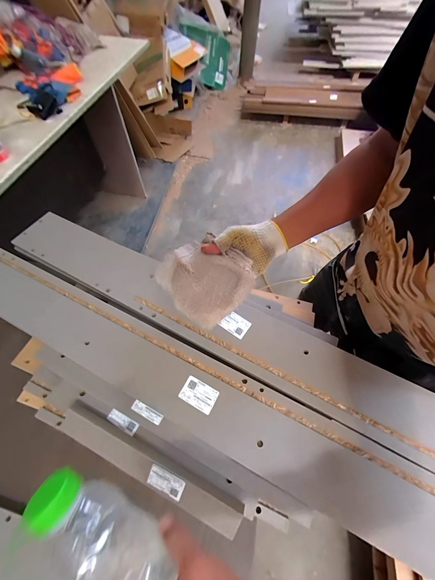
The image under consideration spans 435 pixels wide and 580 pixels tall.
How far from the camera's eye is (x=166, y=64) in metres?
1.840

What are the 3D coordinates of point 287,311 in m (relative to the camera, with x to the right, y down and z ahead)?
(0.171, 0.051, 0.574)

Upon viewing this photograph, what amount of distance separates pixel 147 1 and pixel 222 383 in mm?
2873

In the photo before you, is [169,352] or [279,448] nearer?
[279,448]

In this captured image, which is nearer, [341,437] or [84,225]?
[341,437]

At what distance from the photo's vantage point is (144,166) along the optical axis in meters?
1.743

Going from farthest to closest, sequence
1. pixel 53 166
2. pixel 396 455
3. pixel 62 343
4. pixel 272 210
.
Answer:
1. pixel 272 210
2. pixel 53 166
3. pixel 62 343
4. pixel 396 455

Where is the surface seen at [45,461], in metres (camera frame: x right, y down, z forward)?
(-0.403, 0.401, 0.553)

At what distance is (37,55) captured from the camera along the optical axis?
89.7 centimetres

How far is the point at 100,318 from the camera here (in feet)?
1.564

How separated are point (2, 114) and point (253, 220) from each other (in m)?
1.256

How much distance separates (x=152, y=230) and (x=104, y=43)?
87.7 centimetres

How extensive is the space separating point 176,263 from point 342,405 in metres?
0.373

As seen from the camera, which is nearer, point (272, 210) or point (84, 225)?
point (84, 225)

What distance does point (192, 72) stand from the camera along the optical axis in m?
2.116

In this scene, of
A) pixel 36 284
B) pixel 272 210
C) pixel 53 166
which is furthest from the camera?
pixel 272 210

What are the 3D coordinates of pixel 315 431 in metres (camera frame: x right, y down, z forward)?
(0.158, 0.228, 0.381)

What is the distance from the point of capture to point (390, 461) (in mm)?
360

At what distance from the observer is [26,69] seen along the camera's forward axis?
91.7 cm

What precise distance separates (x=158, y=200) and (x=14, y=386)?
1.450 meters

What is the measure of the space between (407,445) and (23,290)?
757 mm

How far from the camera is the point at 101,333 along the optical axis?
1.515 feet

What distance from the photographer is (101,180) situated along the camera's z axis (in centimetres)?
157.2
